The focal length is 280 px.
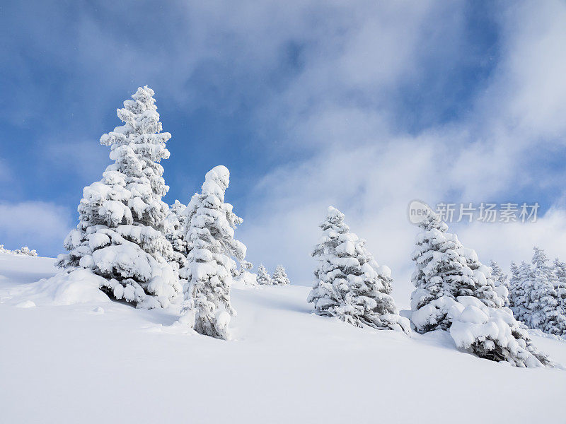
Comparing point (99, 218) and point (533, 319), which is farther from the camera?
point (533, 319)

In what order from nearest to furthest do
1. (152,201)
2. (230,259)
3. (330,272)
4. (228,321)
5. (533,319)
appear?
(228,321) → (230,259) → (152,201) → (330,272) → (533,319)

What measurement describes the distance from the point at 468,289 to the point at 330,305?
783 cm

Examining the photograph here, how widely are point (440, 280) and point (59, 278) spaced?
17940mm

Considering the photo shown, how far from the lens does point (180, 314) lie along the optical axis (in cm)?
1087

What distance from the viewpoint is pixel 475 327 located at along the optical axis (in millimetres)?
11742

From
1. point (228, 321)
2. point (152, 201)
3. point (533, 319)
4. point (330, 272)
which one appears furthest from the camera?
point (533, 319)

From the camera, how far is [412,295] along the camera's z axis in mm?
17328

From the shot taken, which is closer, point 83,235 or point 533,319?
point 83,235

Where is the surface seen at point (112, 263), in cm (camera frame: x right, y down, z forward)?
(-686, 209, 1134)

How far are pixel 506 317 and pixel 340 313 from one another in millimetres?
7414

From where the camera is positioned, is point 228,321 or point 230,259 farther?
point 230,259

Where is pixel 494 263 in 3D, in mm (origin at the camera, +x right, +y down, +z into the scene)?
(30844, 7491, 41281)

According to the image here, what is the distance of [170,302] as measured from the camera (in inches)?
494

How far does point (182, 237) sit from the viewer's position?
2117cm

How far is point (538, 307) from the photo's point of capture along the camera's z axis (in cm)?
3195

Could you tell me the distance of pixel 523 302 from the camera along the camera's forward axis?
34031 mm

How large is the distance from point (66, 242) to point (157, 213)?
394 centimetres

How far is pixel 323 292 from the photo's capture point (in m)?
15.4

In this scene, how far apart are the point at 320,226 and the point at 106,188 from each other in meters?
11.5

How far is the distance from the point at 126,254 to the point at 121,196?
2.62 m

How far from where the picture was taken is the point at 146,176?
569 inches

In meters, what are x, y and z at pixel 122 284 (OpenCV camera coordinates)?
(-6.62, 2.98, 11.62)
